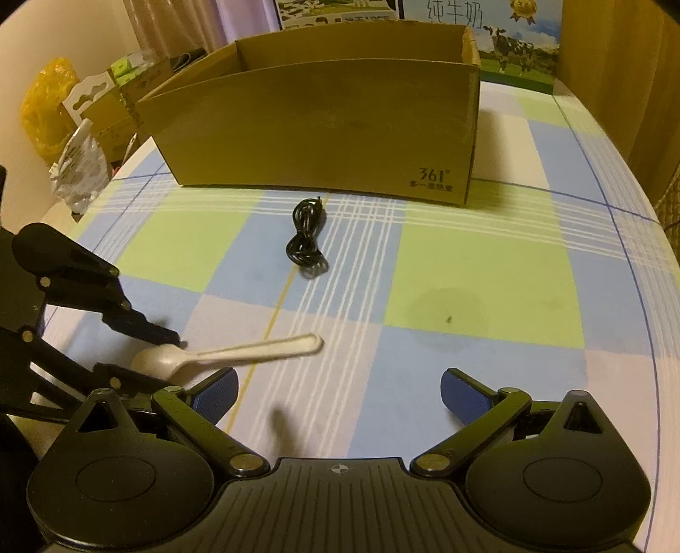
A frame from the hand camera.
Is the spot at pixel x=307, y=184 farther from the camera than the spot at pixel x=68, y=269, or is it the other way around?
The spot at pixel x=307, y=184.
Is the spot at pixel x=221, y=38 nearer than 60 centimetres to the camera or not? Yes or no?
No.
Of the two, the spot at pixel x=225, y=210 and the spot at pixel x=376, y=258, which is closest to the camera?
The spot at pixel x=376, y=258.
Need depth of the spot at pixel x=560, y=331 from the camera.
18.1 centimetres.
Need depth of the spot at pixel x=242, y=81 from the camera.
20.8 centimetres.
